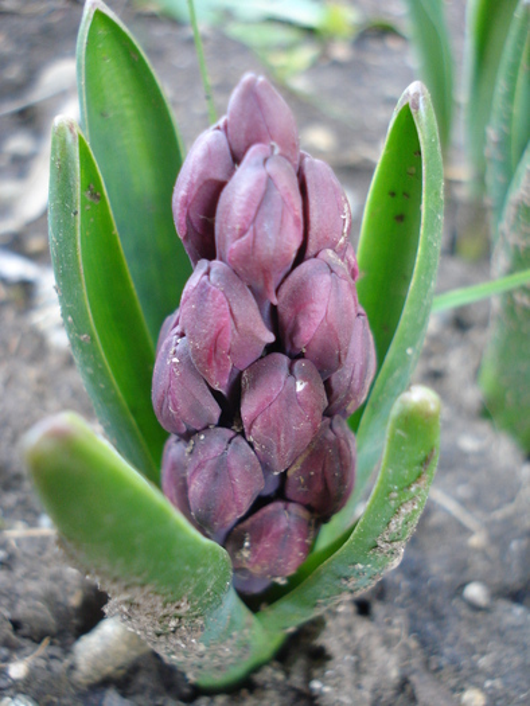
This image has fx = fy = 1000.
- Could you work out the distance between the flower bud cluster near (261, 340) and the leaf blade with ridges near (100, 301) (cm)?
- 3.6 cm.
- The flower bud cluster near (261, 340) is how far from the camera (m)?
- 0.153 m.
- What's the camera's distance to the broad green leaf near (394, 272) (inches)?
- 7.2 in.
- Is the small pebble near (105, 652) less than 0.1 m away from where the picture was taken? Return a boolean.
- False
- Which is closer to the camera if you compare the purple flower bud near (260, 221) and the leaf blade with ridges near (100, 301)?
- The purple flower bud.
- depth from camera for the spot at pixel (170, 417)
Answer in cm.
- 16.2 cm.
